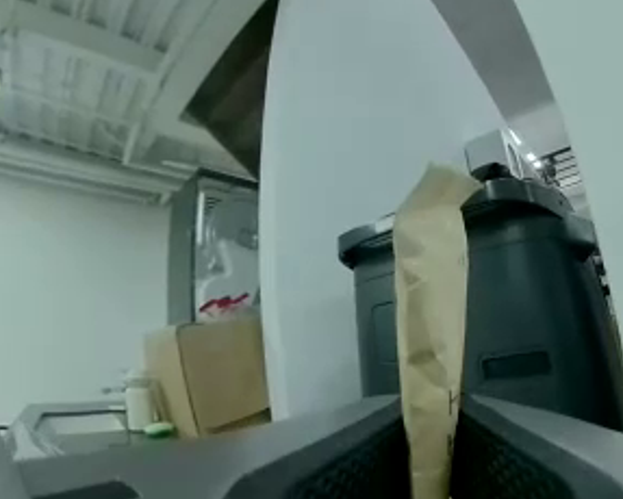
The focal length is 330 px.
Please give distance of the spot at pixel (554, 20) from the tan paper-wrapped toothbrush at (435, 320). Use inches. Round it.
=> 10 in
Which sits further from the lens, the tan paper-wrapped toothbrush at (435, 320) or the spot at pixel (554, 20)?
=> The spot at pixel (554, 20) is more distant.
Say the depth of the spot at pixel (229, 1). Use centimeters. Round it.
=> I'd say 142 cm.
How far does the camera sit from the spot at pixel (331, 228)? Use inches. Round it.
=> Looks like 41 in.
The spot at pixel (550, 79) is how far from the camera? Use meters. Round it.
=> Close to 0.17 m.
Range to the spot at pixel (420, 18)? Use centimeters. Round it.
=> Roughly 195 cm from the viewpoint.
